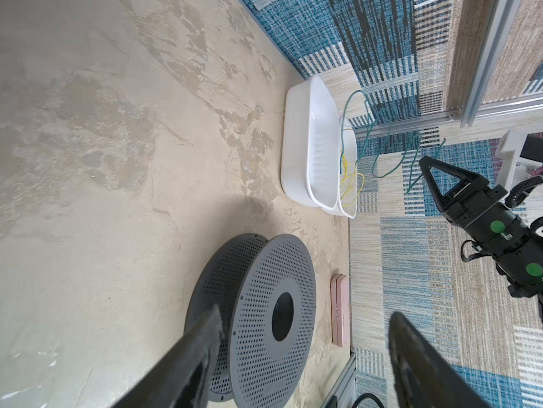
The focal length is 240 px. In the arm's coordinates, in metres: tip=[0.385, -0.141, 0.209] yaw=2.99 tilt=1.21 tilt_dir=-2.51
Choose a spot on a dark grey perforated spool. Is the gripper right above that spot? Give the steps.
Dark grey perforated spool: pixel (267, 363)
Where the gripper would land: (76, 294)
Error right in the picture ≈ 0.167 m
Error up in the picture ≈ -0.085 m
Picture right, in the arm's axes = (cos(yaw), sin(yaw)) = (cos(2.99), sin(2.99)) = (-0.989, 0.151)
Picture up, in the arm's axes = (-sin(yaw), cos(yaw)) = (-0.151, -0.989)
Move = error right × picture right + error up × picture up = 0.167 × (-0.989, 0.151) + (-0.085) × (-0.151, -0.989) = (-0.152, 0.109) m
New position = tip + move = (0.385, -0.141) + (-0.152, 0.109) = (0.233, -0.032) m
Distance to move = √((-0.152)² + 0.109²) = 0.187 m
Lined up (within 0.02 m)? 0.187 ≥ 0.02, so no
